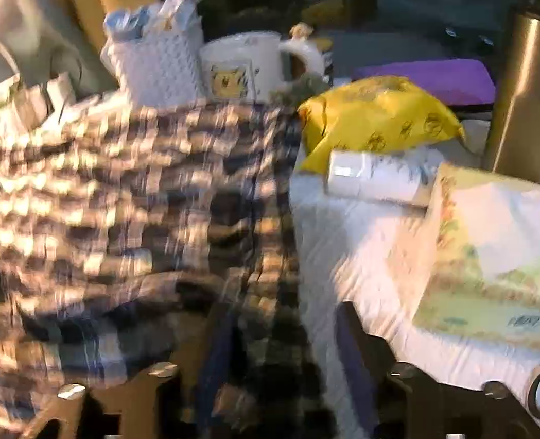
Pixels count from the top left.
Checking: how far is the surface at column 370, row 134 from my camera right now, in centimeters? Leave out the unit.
22.2
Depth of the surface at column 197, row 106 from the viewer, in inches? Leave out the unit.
11.9
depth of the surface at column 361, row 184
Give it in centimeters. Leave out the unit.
21.1
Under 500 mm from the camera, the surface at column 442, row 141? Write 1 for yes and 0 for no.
1
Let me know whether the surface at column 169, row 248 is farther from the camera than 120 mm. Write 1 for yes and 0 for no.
1
